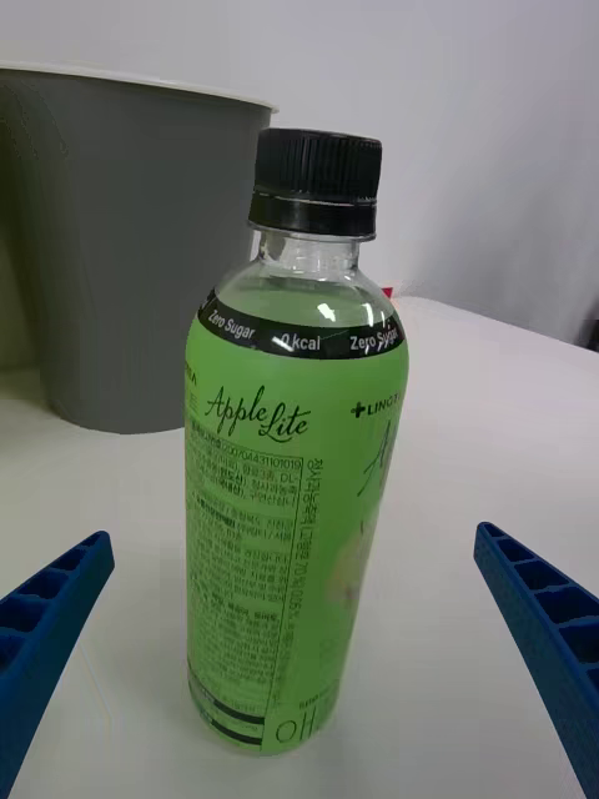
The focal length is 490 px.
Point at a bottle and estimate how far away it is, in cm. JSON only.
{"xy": [293, 462], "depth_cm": 12.0}
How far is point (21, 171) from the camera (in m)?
0.286
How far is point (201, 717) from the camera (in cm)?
18.7
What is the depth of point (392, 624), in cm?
23.7
